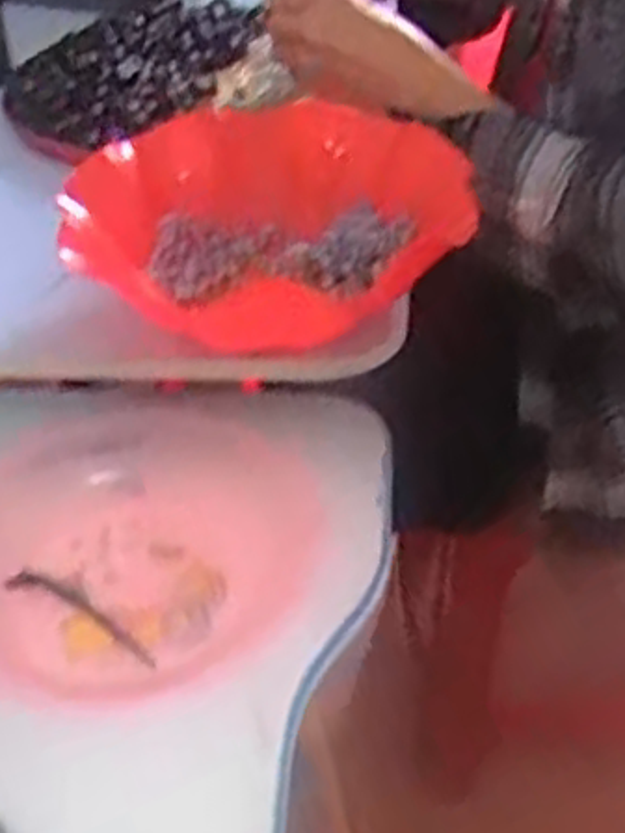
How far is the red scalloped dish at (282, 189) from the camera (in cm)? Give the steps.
Edges: (56, 242), (479, 207)
Physical span ≈ 25.1 cm
Apparent span = √((479 - 56)² + (242 - 207)²) = 424 px
Focal length ≈ 1120 px
Distance = focal length × physical span / apparent span = 1120 × 25.1 / 424 = 66.3 cm
